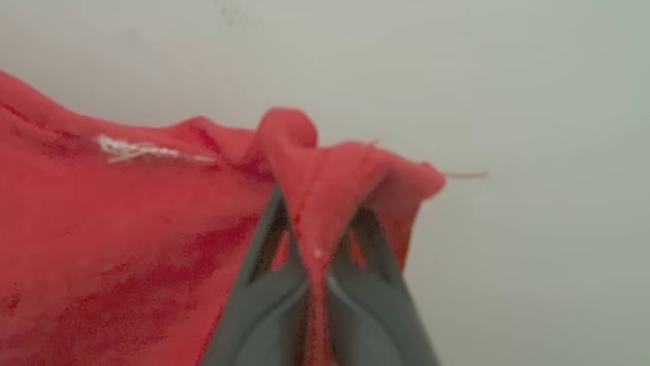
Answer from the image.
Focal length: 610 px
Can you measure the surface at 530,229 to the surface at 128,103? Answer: 18.0 cm
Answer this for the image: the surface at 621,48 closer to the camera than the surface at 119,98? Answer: Yes
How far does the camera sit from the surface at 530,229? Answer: 24.2 cm
